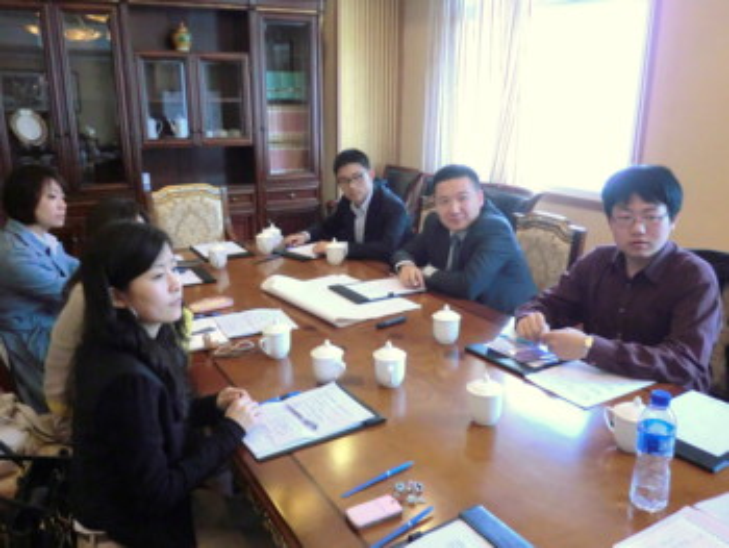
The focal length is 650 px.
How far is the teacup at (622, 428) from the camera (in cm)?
137.1
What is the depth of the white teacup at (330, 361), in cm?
167.1
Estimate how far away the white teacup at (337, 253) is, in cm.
297.2
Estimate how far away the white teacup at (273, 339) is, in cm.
182.3
